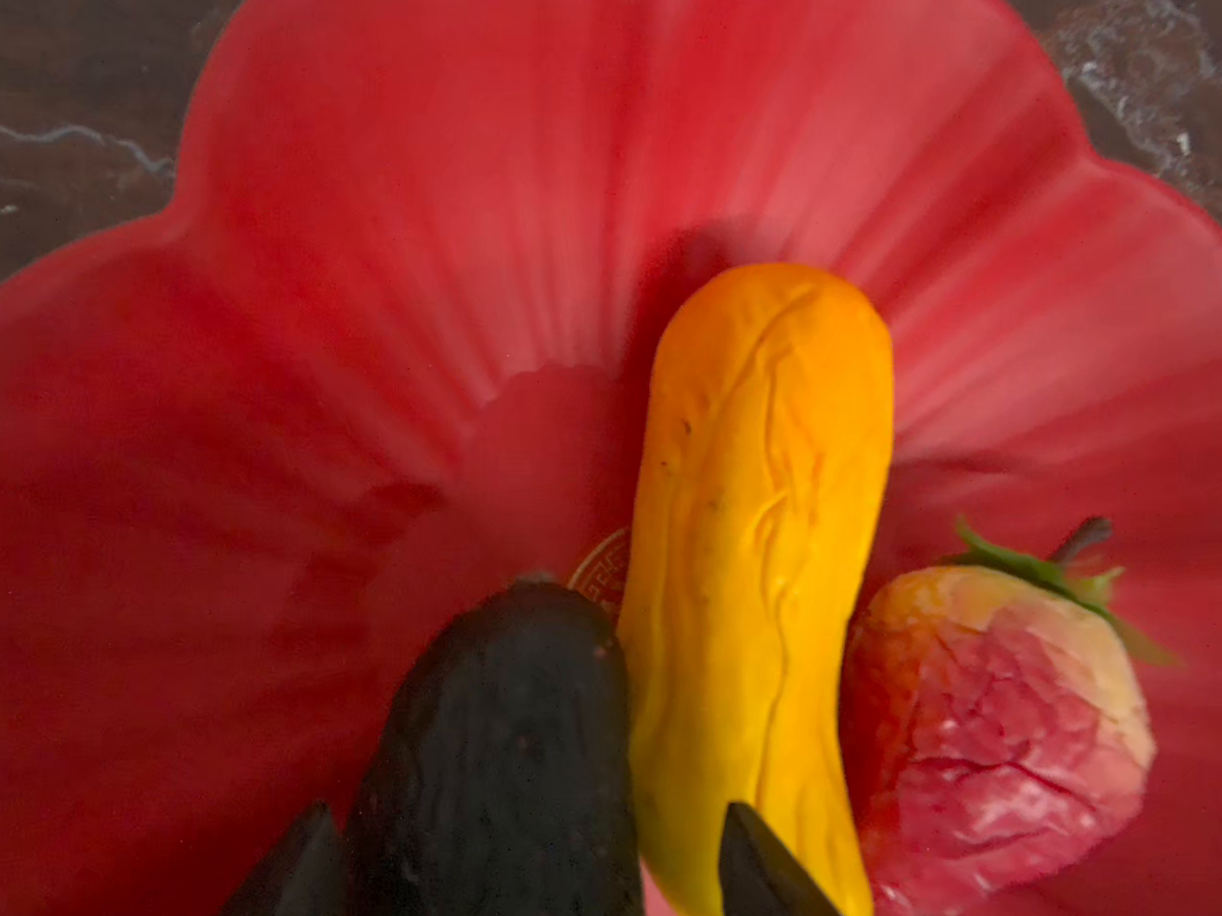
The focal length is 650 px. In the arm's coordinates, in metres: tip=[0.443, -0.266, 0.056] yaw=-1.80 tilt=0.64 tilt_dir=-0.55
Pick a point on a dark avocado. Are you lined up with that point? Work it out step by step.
Dark avocado: pixel (486, 798)
Where the gripper would land if lowered straight down: (522, 846)
Offset right in the image ≈ -0.005 m
Offset up in the image ≈ 0.008 m
Image right, in the arm's axes = (cos(yaw), sin(yaw)) = (cos(-1.80), sin(-1.80)) = (-0.227, -0.974)
Image up, in the arm's axes = (-sin(yaw), cos(yaw)) = (0.974, -0.227)
Move = offset right * image right + offset up * image up = -0.005 * (-0.227, -0.974) + 0.008 * (0.974, -0.227) = (0.009, 0.003) m
Target = tip + move = (0.443, -0.266) + (0.009, 0.003) = (0.452, -0.263) m
Length of the move = sqrt(0.009^2 + 0.003^2) = 0.009 m
Lined up (within 0.02 m)? 0.009 < 0.02, so yes
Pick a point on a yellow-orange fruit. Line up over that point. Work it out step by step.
Yellow-orange fruit: pixel (758, 548)
Where the gripper would land if lowered straight down: (522, 846)
Offset right in the image ≈ 0.041 m
Offset up in the image ≈ 0.040 m
Image right, in the arm's axes = (cos(yaw), sin(yaw)) = (cos(-1.80), sin(-1.80)) = (-0.227, -0.974)
Image up, in the arm's axes = (-sin(yaw), cos(yaw)) = (0.974, -0.227)
Move = offset right * image right + offset up * image up = 0.041 * (-0.227, -0.974) + 0.040 * (0.974, -0.227) = (0.030, -0.049) m
Target = tip + move = (0.443, -0.266) + (0.030, -0.049) = (0.473, -0.315) m
Length of the move = sqrt(0.030^2 + (-0.049)^2) = 0.057 m
Lined up already (within 0.02 m)? 0.057 >= 0.02, so no
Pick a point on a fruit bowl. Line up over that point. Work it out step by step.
Fruit bowl: pixel (109, 497)
Where the gripper would land if lowered straight down: (522, 846)
Offset right in the image ≈ -0.058 m
Offset up in the image ≈ 0.047 m
Image right, in the arm's axes = (cos(yaw), sin(yaw)) = (cos(-1.80), sin(-1.80)) = (-0.227, -0.974)
Image up, in the arm's axes = (-sin(yaw), cos(yaw)) = (0.974, -0.227)
Move = offset right * image right + offset up * image up = -0.058 * (-0.227, -0.974) + 0.047 * (0.974, -0.227) = (0.059, 0.046) m
Target = tip + move = (0.443, -0.266) + (0.059, 0.046) = (0.502, -0.220) m
Length of the move = sqrt(0.059^2 + 0.046^2) = 0.075 m
Lined up already (within 0.02 m)? 0.075 >= 0.02, so no
